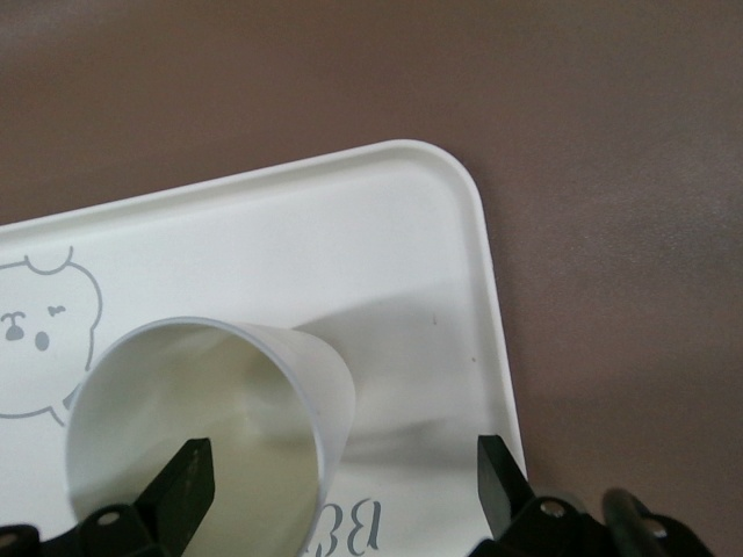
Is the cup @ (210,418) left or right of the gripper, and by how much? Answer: Centering the tool tip on the cup @ (210,418) calls for a sideways translation of 5.5 cm left.
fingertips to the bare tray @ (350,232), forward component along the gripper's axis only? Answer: Only counting the approach direction, the bare tray @ (350,232) is forward of the fingertip plane by 4.2 cm.
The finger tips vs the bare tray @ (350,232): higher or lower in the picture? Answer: The finger tips are lower in the picture.
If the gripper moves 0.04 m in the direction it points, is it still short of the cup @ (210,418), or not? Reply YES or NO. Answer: NO
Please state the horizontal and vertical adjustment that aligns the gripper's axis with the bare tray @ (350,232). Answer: The alignment correction needed for the bare tray @ (350,232) in the gripper's frame is 0.1 cm right and 7.6 cm up.
